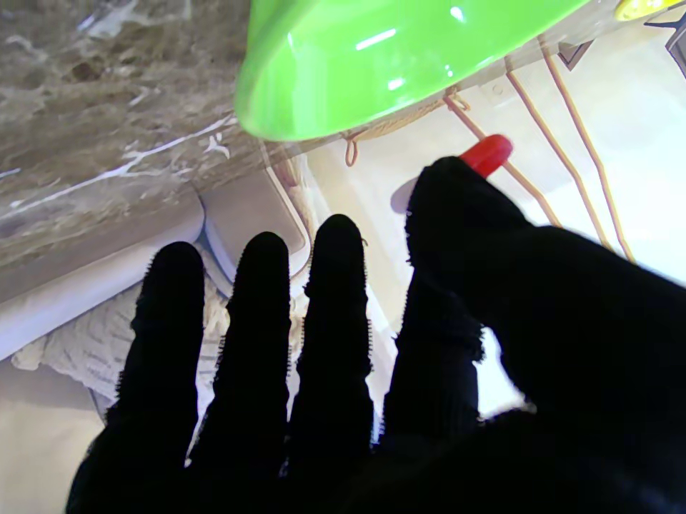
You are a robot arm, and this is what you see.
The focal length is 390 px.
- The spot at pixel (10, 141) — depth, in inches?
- 6.3 inches
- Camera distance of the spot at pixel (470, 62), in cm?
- 18.1 centimetres
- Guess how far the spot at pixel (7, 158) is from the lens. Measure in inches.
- 6.7 inches
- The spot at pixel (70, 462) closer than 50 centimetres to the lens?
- yes
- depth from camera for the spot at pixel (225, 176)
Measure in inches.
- 15.4 inches
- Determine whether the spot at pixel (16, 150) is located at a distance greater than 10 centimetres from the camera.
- yes
